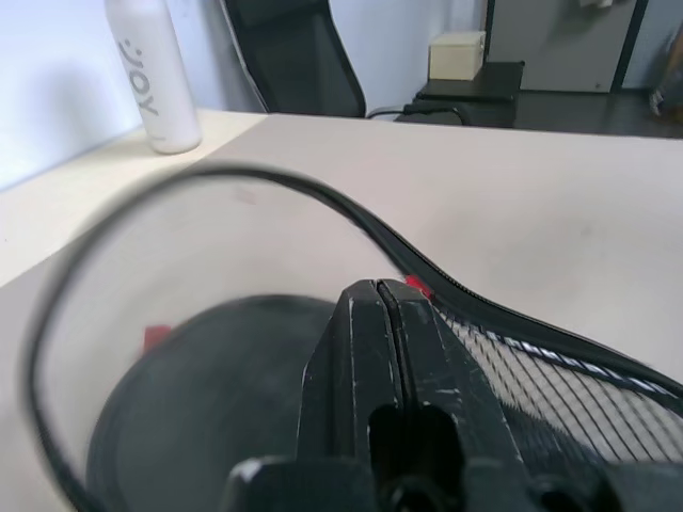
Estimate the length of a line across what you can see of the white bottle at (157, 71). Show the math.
True size ~ 8.1 cm
Opposite edges: (129, 81), (182, 63)
Apparent size = sqrt((182 - 129)**2 + (81 - 63)**2) = 56 px
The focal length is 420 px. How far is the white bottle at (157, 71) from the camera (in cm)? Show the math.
Depth = focal length * true size / apparent size = 420 * 8.1 / 56 = 60.8 cm
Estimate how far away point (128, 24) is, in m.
0.571
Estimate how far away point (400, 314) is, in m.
0.075
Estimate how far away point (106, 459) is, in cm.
18.9
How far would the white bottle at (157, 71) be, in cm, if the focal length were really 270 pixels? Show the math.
Depth = focal length * true size / apparent size = 270 * 8.1 / 56 = 39.1 cm
